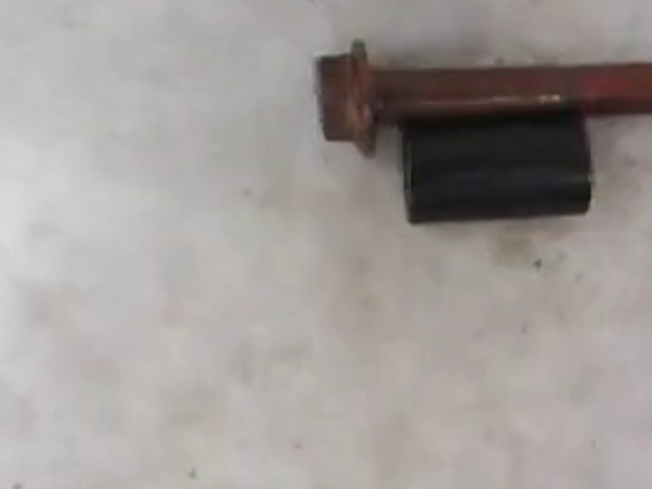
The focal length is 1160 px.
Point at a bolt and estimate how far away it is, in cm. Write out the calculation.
Pixel: (364, 95)
Edge pixels: (320, 95), (643, 113)
Size in the image = √((643 − 320)² + (113 − 95)²) = 324 px
Physical size ≈ 7.5 cm
Distance from the camera = focal length × physical size / size in the image = 1160 × 7.5 / 324 = 26.9 cm
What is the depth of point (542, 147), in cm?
26.5
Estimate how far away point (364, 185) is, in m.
0.275
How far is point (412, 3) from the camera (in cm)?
27.4
